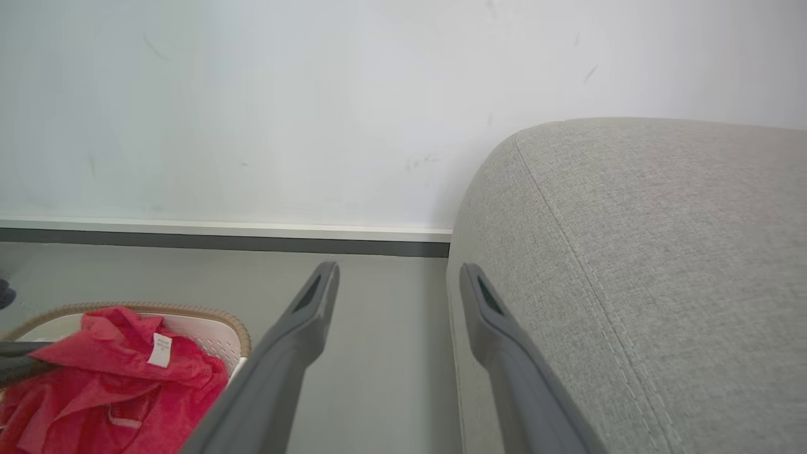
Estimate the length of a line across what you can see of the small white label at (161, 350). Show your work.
Real size: about 3.2 cm
Edge pixels: (158, 366), (164, 335)
Apparent size = sqrt((164 - 158)^2 + (366 - 335)^2) = 32 px
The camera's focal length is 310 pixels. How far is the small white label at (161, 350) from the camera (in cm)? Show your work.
Distance from the camera = focal length * real size / apparent size = 310 * 3.2 / 32 = 31.0 cm
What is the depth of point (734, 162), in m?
0.206
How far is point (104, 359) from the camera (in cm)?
28.5
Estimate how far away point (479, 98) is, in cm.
42.5
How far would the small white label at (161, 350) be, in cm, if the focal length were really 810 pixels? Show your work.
Distance from the camera = focal length * real size / apparent size = 810 * 3.2 / 32 = 81.0 cm
